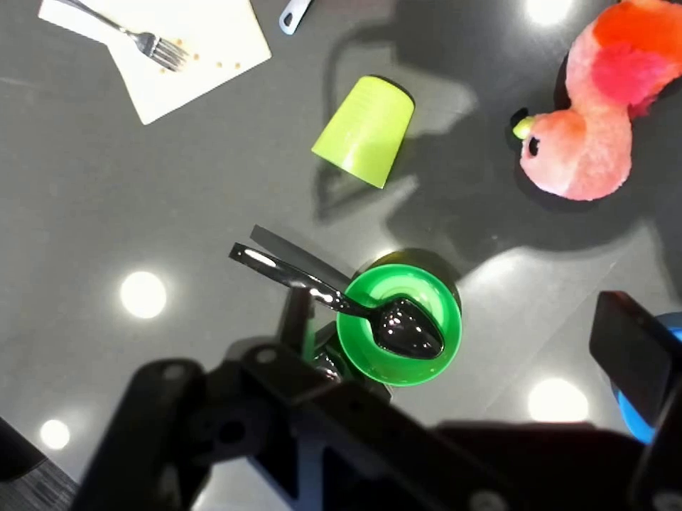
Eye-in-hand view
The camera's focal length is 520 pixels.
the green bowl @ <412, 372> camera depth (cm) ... 52.0
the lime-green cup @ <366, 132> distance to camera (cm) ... 45.5
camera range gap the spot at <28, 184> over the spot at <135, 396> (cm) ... 53.6
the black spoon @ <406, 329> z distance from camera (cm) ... 51.8
